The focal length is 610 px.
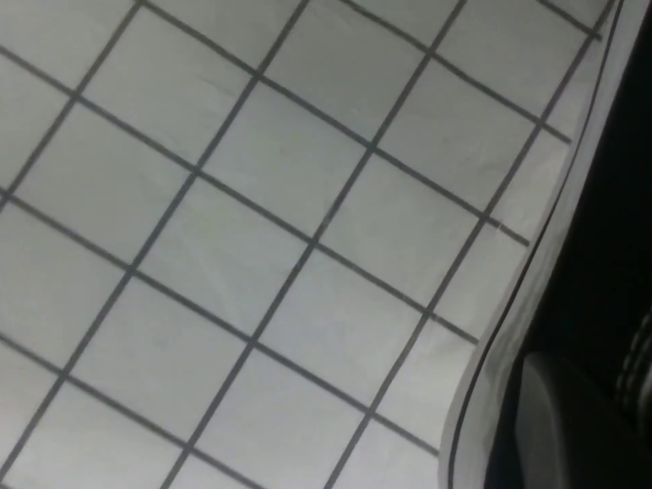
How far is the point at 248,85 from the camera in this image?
0.728ft

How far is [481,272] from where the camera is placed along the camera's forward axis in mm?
223

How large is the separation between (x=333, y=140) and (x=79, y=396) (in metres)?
0.124

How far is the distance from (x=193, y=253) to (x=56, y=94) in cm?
7.3

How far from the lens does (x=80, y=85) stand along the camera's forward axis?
0.713ft

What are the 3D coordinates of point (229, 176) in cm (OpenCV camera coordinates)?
(-3.4, -2.4, 21.8)

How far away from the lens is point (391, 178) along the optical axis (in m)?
0.223

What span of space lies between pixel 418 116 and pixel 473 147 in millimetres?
23

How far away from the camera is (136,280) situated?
212 mm

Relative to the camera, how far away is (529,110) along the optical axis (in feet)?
0.756

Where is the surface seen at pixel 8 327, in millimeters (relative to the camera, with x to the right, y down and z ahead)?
(-106, 28, 207)

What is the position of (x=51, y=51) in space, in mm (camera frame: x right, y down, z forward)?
(-96, -67, 218)

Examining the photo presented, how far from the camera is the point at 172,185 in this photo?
0.216m

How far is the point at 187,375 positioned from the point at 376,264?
7.6cm

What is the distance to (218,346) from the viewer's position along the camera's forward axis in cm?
21.2

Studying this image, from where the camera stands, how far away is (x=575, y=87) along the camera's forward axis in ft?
0.764

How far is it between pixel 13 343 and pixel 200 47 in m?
0.121

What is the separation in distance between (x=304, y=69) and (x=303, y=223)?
56 mm
